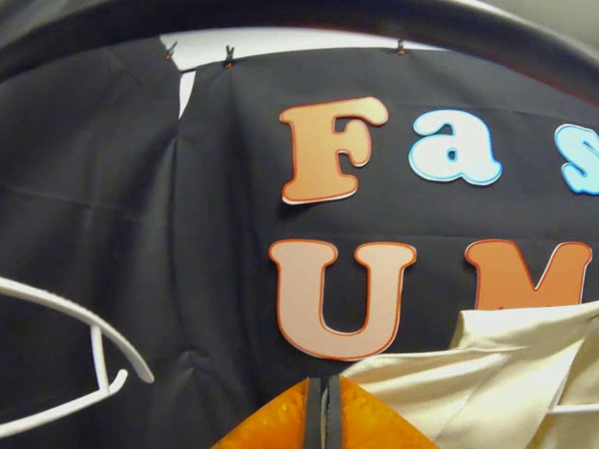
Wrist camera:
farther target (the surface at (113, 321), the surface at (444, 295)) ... surface at (444, 295)
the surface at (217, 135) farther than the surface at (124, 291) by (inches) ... 12
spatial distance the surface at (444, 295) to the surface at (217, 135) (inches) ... 31
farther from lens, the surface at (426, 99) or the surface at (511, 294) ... surface at (426, 99)
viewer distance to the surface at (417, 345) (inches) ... 23
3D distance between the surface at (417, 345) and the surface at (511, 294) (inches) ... 10
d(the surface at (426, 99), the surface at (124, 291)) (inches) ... 37
